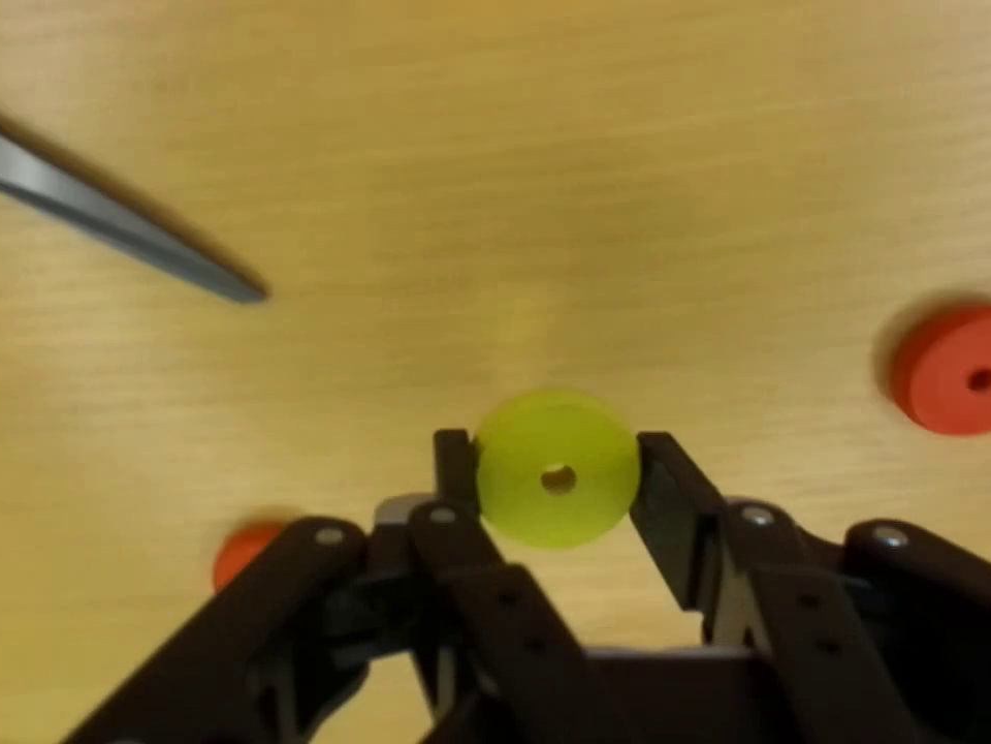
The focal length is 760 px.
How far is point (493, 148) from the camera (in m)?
0.187
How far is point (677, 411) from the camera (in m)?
0.218
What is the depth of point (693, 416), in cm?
21.9
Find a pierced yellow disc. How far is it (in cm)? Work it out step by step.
Location: (560, 451)
Opposite edges: (558, 390), (558, 548)
Size in the image = 548 - 390 = 158 px
Actual size ≈ 3.6 cm
Depth = focal length · actual size / size in the image = 760 · 3.6 / 158 = 17.3 cm
